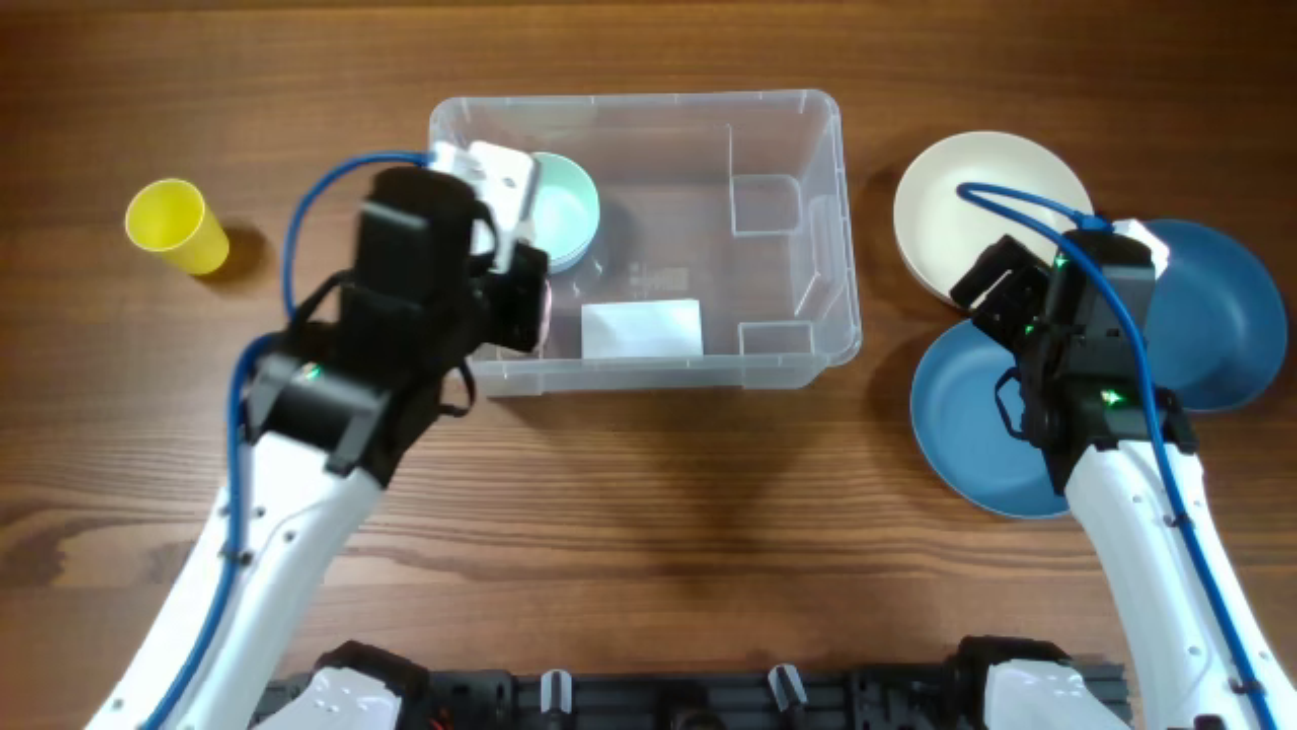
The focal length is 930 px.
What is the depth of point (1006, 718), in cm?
65.0
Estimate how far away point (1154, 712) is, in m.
0.462
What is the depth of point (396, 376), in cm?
46.4
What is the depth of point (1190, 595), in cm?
47.0
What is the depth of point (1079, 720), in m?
0.575
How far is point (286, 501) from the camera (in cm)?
43.5
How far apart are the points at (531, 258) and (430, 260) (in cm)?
12.1
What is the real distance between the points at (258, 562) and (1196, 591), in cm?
46.2
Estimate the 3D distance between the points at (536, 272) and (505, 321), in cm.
4.4
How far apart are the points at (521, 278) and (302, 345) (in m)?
0.171
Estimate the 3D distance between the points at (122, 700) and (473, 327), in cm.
26.6
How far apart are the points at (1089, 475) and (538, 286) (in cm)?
35.7
